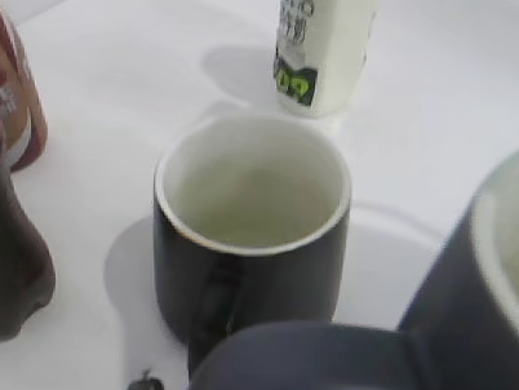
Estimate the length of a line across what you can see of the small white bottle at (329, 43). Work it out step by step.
Physical span ≈ 5.3 cm
Endpoints: (276, 39), (367, 46)
Apparent span = √((367 − 276)² + (46 − 39)²) = 91 px
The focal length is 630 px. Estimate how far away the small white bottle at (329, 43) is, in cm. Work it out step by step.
Distance from the camera = focal length × physical span ÷ apparent span = 630 × 5.3 ÷ 91 = 36.7 cm
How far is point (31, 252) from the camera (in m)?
0.30
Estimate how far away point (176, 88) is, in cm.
43.4
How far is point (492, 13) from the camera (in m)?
0.46
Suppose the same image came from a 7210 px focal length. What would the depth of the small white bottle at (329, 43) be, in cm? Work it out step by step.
Distance from the camera = focal length × physical span ÷ apparent span = 7210 × 5.3 ÷ 91 = 419.9 cm
